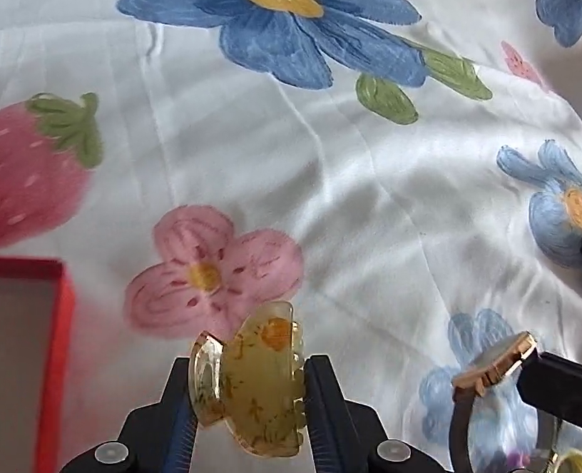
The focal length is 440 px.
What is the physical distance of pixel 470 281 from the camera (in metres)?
0.212

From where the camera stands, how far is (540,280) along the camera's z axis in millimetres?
224

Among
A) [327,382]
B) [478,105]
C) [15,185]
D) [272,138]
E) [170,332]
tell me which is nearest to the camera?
[327,382]

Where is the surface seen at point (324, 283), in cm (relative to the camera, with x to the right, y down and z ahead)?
(1.5, 2.1, 19.4)

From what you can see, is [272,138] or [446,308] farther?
[272,138]

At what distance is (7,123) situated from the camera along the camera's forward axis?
0.206m

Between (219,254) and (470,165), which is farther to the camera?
(470,165)

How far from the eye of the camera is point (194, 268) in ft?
0.608

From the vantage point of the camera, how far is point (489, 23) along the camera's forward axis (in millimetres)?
435

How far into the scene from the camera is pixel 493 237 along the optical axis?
0.759ft

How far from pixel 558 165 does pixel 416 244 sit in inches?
8.26

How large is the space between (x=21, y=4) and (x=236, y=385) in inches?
12.44

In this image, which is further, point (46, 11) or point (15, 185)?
point (46, 11)

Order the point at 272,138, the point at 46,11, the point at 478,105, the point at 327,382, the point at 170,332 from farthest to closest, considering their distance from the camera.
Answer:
the point at 478,105 → the point at 46,11 → the point at 272,138 → the point at 170,332 → the point at 327,382

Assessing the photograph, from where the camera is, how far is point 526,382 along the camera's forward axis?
148 mm

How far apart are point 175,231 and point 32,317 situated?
0.074 metres

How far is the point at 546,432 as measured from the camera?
169mm

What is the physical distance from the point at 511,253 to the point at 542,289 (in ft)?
0.092

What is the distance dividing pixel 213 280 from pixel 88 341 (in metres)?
0.059

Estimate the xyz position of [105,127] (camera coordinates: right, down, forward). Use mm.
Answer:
(-98, -59, 215)

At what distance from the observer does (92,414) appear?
0.139 metres

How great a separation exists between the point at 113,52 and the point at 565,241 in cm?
32.2

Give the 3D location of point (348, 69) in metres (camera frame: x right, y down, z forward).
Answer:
(0.044, -0.124, 0.310)
